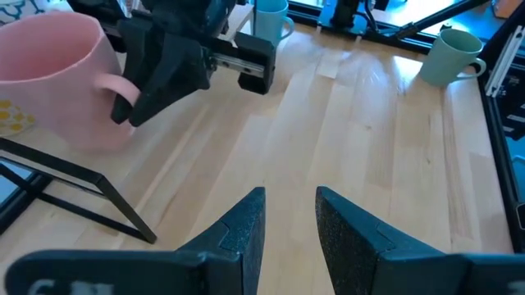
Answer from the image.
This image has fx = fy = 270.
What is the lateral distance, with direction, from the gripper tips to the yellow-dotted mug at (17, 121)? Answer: left 270 millimeters
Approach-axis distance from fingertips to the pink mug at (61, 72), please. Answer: 83 millimeters
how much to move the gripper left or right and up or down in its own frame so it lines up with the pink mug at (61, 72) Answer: left 144 millimeters / up 45 millimeters
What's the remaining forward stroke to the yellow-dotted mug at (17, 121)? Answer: 171 millimeters
